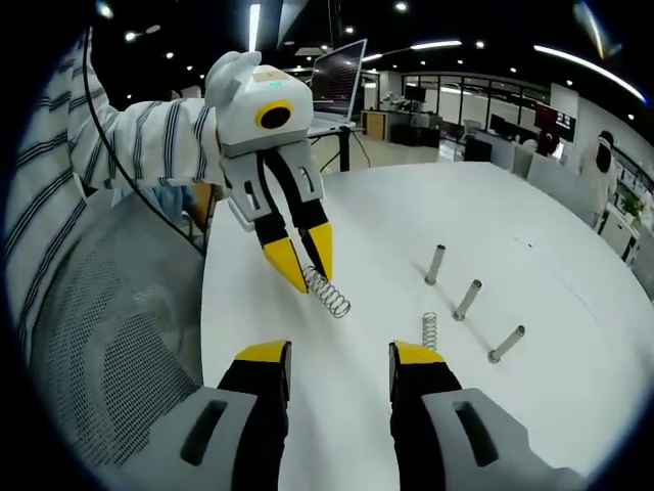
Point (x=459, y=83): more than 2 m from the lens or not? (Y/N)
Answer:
Y
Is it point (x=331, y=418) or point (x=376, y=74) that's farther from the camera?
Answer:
point (x=376, y=74)
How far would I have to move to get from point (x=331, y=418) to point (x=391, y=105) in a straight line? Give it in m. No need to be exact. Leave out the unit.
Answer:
5.9
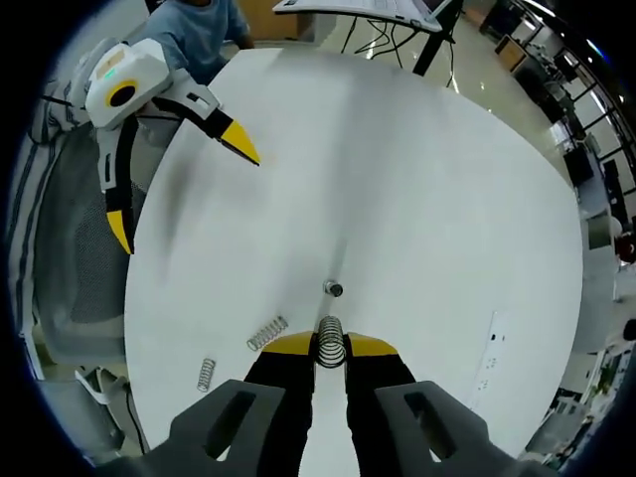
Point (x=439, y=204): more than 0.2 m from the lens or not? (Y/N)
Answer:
Y
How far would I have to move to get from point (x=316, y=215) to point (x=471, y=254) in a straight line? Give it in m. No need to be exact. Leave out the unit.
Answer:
0.2
